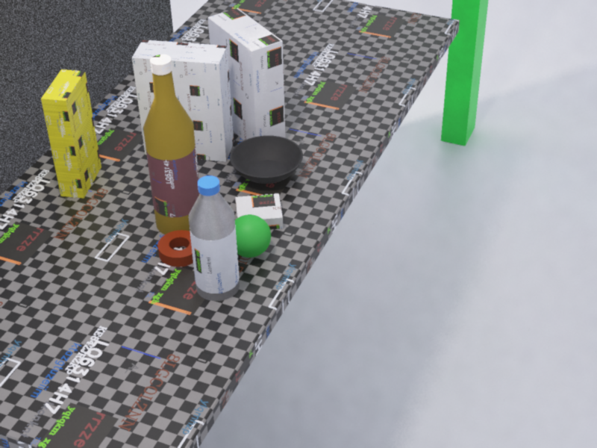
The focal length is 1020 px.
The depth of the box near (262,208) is 5.4 ft.
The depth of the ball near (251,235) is 5.1 ft.
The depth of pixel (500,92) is 10.6 ft.
